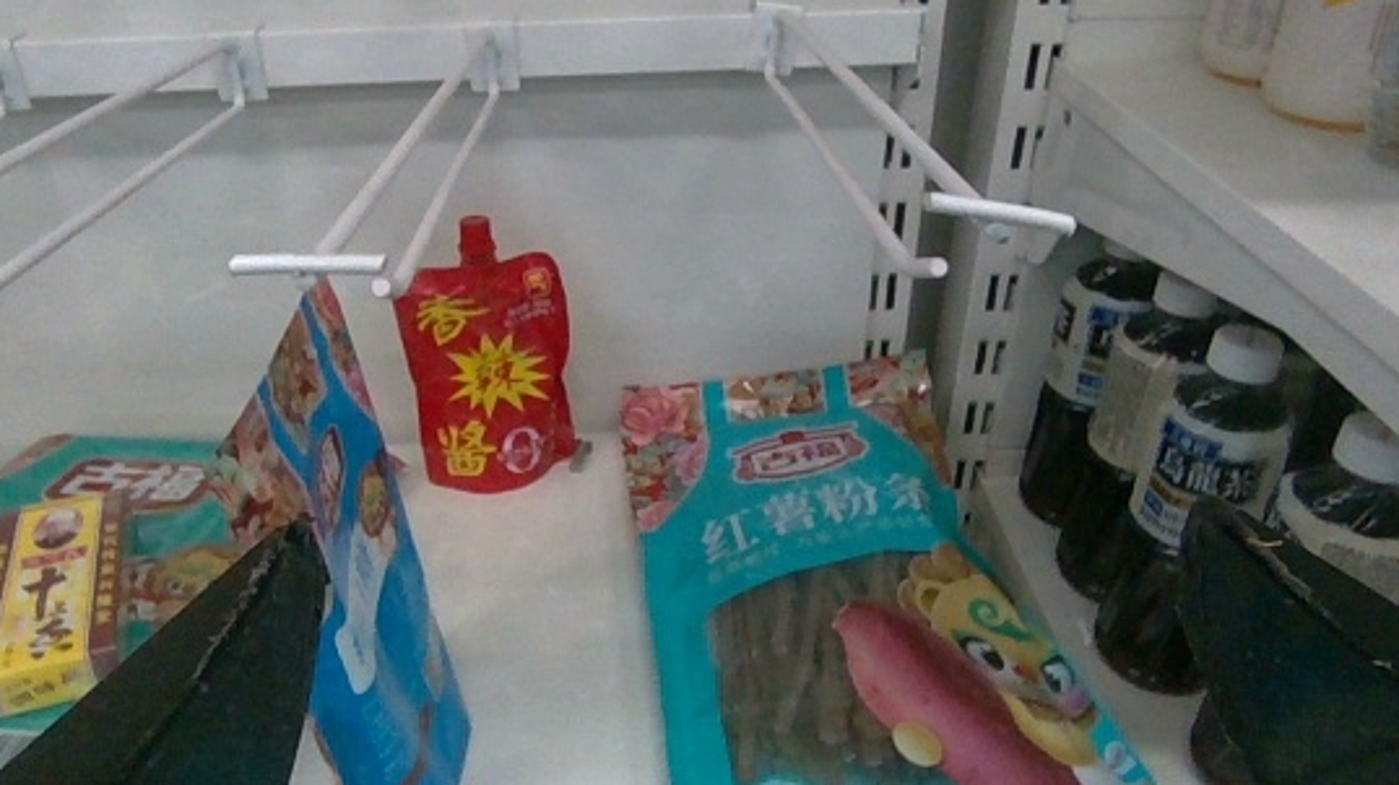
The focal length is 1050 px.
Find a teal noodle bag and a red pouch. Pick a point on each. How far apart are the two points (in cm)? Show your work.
Teal noodle bag: pixel (895, 760), depth ≈ 42.0 cm
Red pouch: pixel (484, 321), depth ≈ 59.8 cm
Offset across the image ≈ 26.3 cm
Depth offset = 59.8 − 42.0 = 17.8 cm
Total distance = √(offset across the image² + depth offset²) = √(26.3² + 17.8²) = 31.8 cm
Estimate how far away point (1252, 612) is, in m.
0.089
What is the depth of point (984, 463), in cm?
73.8
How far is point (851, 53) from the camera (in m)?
0.559
